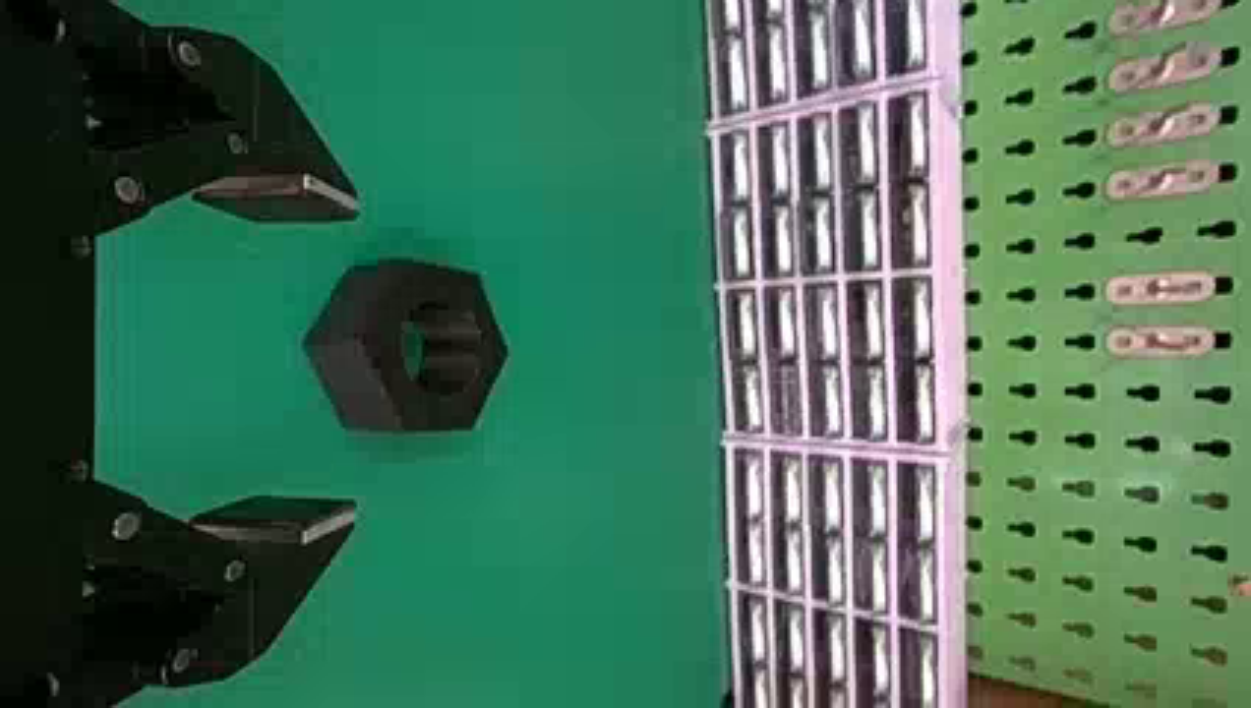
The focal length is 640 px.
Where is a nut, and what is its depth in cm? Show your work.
Location: (376, 346)
Opposite edges: (305, 346), (506, 346)
Size in pixels = 506 - 305 = 201 px
Physical size: about 10.2 cm
Distance = focal length * physical size / size in pixels = 640 * 10.2 / 201 = 32.5 cm
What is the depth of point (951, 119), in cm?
60.7
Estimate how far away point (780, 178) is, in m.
0.63
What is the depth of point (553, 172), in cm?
47.8
